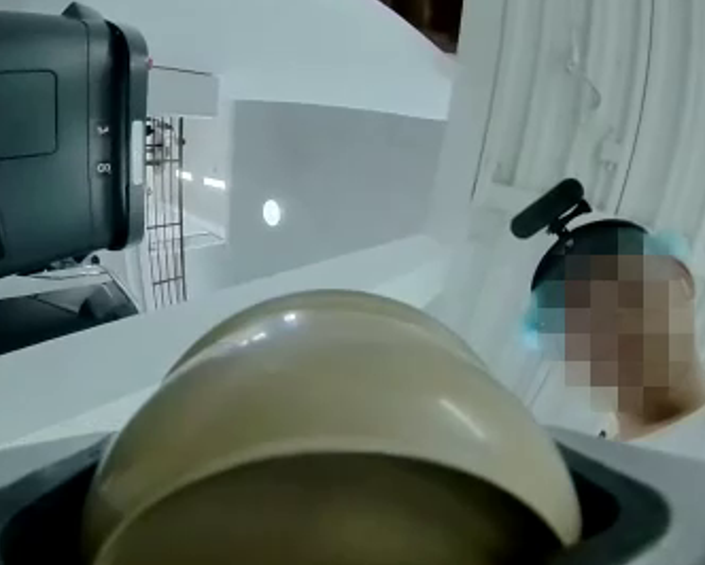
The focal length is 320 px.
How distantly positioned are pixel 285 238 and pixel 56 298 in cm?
444.5

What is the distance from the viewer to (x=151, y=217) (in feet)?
15.668

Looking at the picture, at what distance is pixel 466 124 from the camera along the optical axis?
1419 mm

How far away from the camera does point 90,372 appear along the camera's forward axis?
431 millimetres

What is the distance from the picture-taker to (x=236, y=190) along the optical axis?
522.5cm

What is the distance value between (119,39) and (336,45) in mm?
866

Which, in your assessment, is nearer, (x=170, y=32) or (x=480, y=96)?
(x=170, y=32)

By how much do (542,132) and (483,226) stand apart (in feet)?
1.893

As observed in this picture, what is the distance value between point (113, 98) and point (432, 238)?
1.475 m

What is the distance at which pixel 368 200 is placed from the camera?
13.344ft

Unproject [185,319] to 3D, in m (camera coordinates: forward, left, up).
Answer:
(0.634, 0.357, -0.081)

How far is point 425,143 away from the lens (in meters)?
3.358

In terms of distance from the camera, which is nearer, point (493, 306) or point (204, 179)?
point (493, 306)

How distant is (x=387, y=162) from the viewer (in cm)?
372.1

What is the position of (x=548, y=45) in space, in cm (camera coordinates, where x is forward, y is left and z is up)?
(126.8, -100.3, 118.4)

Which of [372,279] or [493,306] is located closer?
[372,279]

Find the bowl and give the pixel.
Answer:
(334, 508)

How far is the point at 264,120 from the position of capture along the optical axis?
187.01 inches
